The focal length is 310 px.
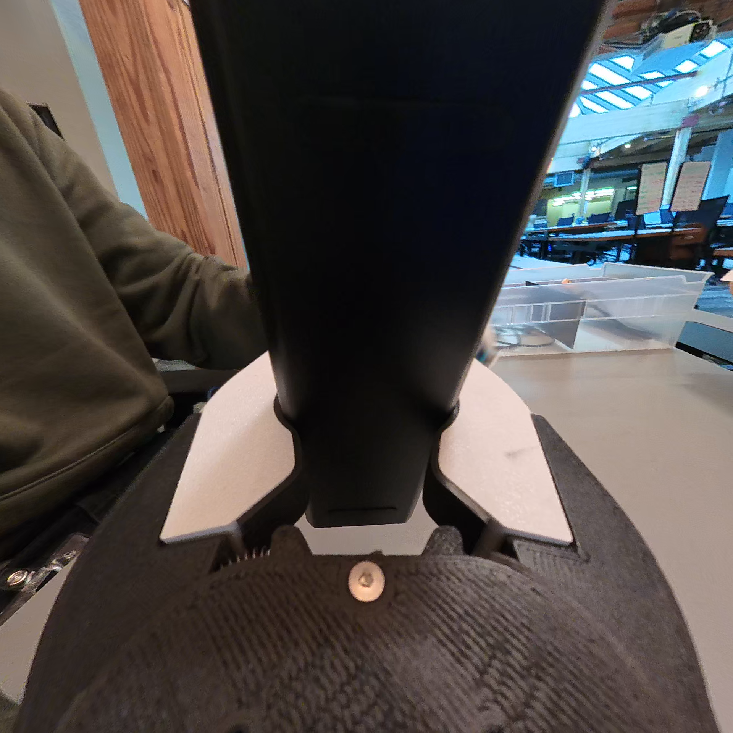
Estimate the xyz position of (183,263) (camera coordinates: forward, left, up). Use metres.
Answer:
(0.388, 0.232, 0.130)

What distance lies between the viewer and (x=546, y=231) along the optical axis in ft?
13.385

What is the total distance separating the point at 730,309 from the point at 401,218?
4.471 metres

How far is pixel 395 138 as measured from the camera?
0.145ft

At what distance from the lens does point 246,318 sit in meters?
0.386

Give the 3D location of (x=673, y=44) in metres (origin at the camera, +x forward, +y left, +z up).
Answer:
(3.411, -3.407, 3.567)

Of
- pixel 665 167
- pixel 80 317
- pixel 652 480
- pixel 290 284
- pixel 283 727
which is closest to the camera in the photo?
pixel 283 727

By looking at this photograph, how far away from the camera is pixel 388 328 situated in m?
0.065

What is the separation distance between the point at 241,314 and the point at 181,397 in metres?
0.192

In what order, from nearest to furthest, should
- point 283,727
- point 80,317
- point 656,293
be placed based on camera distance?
point 283,727 → point 80,317 → point 656,293

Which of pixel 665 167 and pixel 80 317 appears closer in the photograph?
pixel 80 317

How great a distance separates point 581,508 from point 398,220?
69mm

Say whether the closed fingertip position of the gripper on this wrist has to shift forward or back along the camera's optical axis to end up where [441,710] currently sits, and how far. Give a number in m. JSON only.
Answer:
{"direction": "back", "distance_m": 0.106}

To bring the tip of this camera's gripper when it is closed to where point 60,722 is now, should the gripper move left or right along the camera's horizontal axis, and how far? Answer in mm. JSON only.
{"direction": "left", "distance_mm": 39}

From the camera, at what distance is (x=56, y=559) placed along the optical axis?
0.229m

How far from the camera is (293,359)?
69 mm

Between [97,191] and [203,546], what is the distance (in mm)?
446

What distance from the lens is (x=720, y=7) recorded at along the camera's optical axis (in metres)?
3.489

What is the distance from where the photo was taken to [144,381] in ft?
1.182

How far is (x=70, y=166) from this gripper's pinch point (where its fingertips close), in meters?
0.406

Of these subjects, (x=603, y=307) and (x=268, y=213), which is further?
(x=603, y=307)

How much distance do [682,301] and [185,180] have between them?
3.382 feet

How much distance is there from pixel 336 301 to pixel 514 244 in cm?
3.4

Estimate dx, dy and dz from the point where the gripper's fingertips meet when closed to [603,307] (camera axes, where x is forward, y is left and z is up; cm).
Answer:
(26.5, -31.6, 7.1)

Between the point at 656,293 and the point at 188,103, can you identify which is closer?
the point at 656,293

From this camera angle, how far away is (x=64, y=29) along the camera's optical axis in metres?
2.293

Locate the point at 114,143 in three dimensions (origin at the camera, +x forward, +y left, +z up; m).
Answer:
(2.659, 2.177, 1.926)
